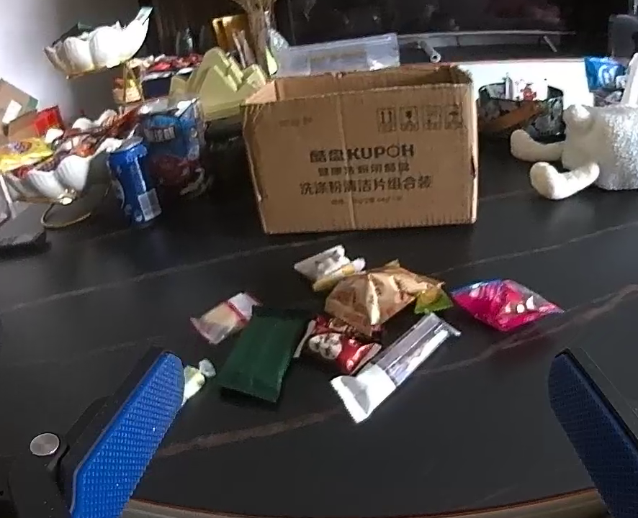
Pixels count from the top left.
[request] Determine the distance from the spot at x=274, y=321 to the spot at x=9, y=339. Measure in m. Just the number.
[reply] 0.314
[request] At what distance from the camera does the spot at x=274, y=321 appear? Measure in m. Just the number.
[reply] 0.364
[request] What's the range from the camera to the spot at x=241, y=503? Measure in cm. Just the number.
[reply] 23.9
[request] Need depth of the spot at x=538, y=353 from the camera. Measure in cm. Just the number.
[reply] 29.5
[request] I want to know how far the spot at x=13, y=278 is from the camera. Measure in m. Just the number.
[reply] 0.509
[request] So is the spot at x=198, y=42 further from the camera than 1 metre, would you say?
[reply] yes
